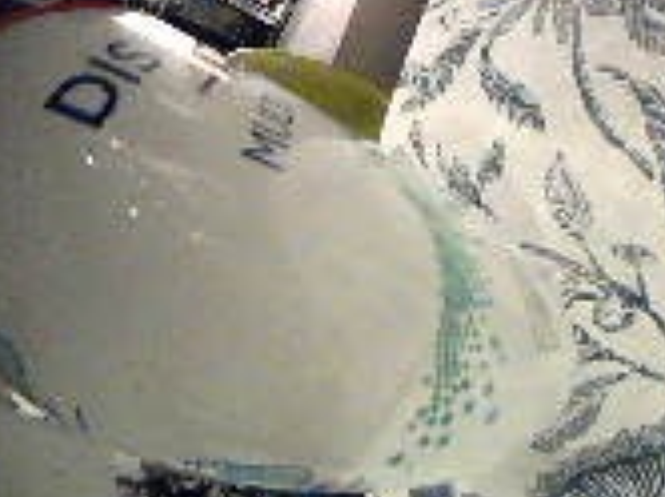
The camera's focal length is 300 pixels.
The surface at 594,262 lies at roughly 74 mm from the camera.
The camera is separated from the surface at 610,114 by 70 mm.
Straight-line distance, the surface at 410,86 to the surface at 610,114: 117 mm.
In this image, the depth of the surface at 634,390 is roughly 57 mm.
The vector from the surface at 634,390 to the surface at 594,262 has a length of 46 mm.
Of the surface at 242,42 and the surface at 410,86, the one nearer the lens is the surface at 410,86.
The camera is separated from the surface at 638,346 by 59 mm.
The surface at 626,178 appears at a camera distance of 66 mm.
